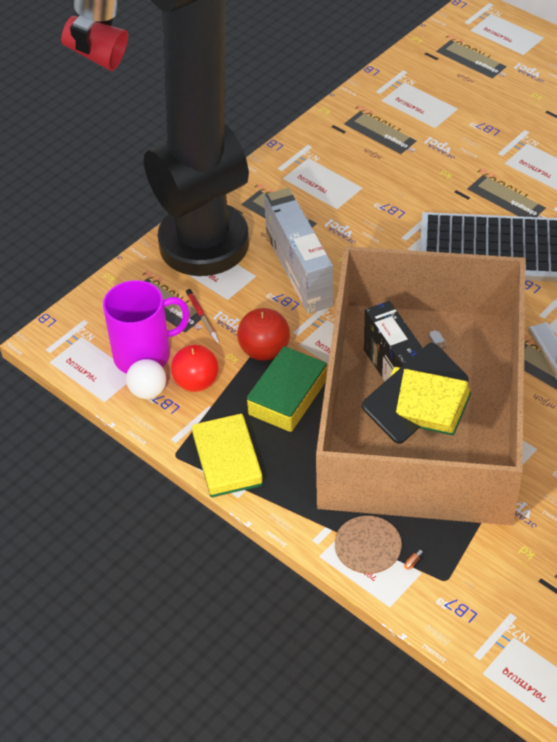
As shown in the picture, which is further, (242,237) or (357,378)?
(242,237)

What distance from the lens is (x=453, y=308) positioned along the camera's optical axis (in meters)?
2.037

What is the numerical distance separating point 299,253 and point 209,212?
0.157 m

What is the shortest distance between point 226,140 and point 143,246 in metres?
0.254

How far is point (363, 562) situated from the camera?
176.5 centimetres

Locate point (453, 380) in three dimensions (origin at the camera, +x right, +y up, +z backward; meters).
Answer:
(0.230, -0.013, -1.790)

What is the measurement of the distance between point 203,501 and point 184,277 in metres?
0.411

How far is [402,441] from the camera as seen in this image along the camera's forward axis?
5.820 ft

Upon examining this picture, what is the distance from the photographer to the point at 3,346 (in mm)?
2036

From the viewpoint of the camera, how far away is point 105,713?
8.701 ft

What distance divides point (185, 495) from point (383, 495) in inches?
49.16

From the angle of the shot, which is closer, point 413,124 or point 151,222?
point 413,124

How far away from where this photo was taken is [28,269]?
11.309 ft

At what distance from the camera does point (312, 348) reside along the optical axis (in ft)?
6.598

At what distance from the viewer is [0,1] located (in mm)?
4209

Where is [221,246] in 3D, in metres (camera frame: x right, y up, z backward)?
(-0.088, 0.192, -2.107)

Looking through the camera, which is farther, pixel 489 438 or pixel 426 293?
pixel 426 293
